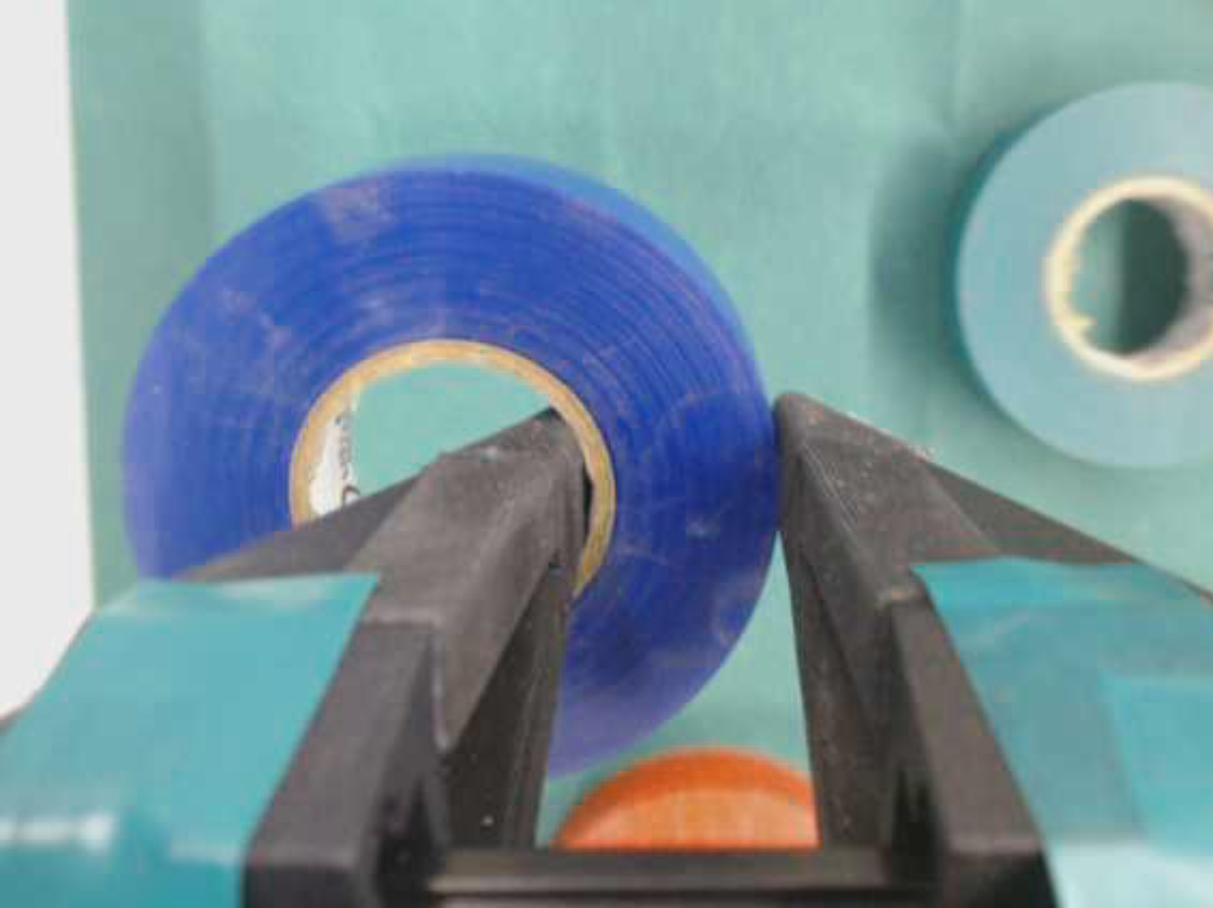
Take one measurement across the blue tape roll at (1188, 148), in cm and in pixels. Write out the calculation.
Physical span ≈ 7.1 cm
Edges: (1143, 84), (1143, 465)
Span in pixels = 465 - 84 = 381 px
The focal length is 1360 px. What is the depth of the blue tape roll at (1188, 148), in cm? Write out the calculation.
Distance = focal length · physical span / span in pixels = 1360 · 7.1 / 381 = 25.3 cm
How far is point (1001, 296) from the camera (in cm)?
25.2
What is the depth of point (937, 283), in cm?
26.8
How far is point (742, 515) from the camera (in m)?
0.141
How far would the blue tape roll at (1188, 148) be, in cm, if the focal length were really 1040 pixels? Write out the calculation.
Distance = focal length · physical span / span in pixels = 1040 · 7.1 / 381 = 19.4 cm
